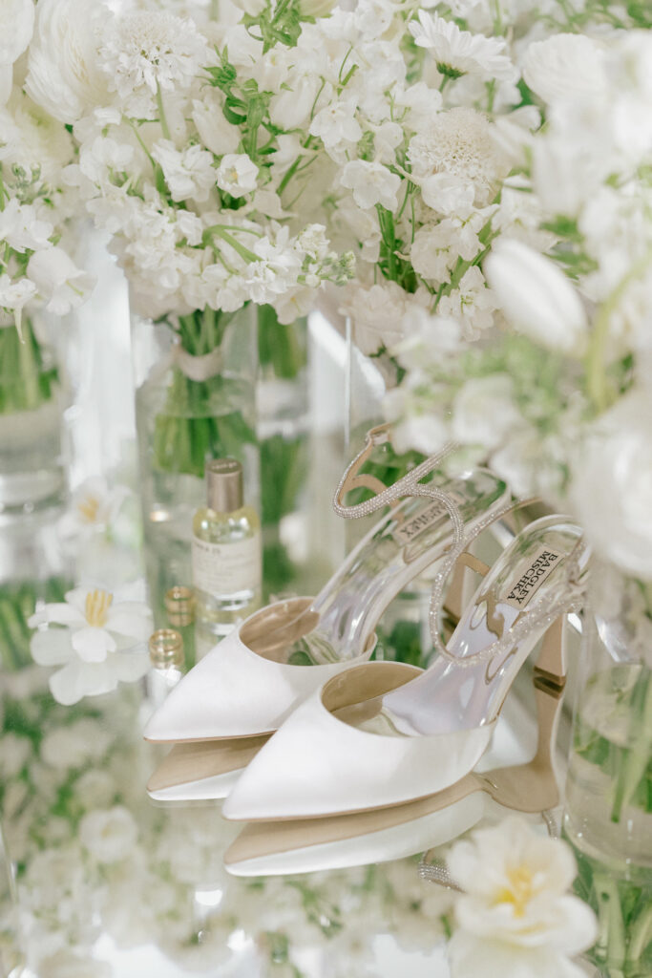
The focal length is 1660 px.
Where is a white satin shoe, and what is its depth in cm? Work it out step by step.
Location: (422, 710)
Edges: (235, 818), (586, 555)
Span in the image = sqrt((586 - 235)**2 + (818 - 555)**2) = 439 px
Physical span ~ 21.3 cm
Distance from the camera = focal length * physical span / span in the image = 1660 * 21.3 / 439 = 80.5 cm
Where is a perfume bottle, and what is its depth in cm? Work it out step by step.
Location: (226, 551)
Edges: (224, 635), (226, 458)
Span in the image = sqrt((226 - 224)**2 + (635 - 458)**2) = 177 px
Physical span ~ 10.0 cm
Distance from the camera = focal length * physical span / span in the image = 1660 * 10.0 / 177 = 93.8 cm
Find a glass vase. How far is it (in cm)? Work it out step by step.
Location: (191, 426)
Edges: (158, 623), (208, 309)
Span in the image = sqrt((208 - 158)**2 + (623 - 309)**2) = 318 px
Physical span ~ 19.4 cm
Distance from the camera = focal length * physical span / span in the image = 1660 * 19.4 / 318 = 101.3 cm
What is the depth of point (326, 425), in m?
1.187
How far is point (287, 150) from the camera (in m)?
0.896
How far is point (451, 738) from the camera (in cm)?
79.8
